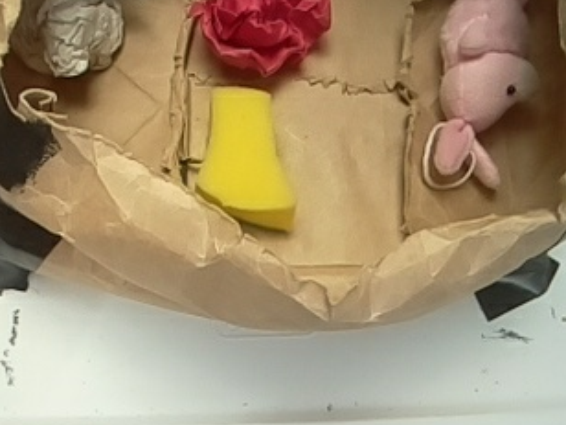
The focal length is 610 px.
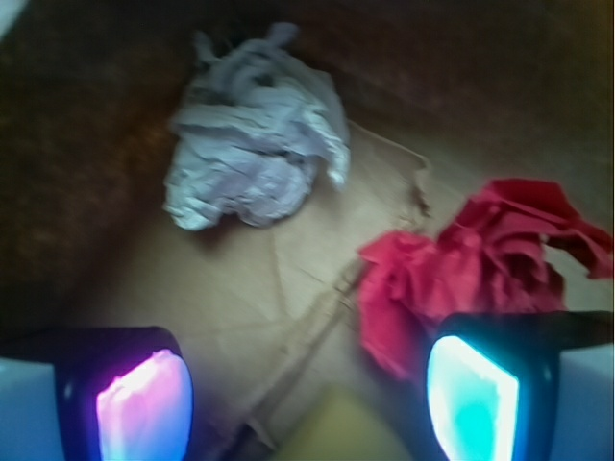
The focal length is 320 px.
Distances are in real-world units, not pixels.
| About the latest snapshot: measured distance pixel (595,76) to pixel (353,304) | 3.8 inches |
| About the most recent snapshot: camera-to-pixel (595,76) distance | 3.0 inches |
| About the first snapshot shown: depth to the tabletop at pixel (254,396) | 10.9 inches |
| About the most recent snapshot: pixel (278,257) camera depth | 4.3 inches |
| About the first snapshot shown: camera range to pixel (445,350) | 11.6 inches |
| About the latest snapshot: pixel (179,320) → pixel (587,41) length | 5.7 inches |
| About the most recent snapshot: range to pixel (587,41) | 2.7 inches |
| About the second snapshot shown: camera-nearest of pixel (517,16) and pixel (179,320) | pixel (517,16) |
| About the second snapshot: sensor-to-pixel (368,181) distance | 4.4 inches |
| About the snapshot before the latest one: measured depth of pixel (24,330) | 10.6 inches |
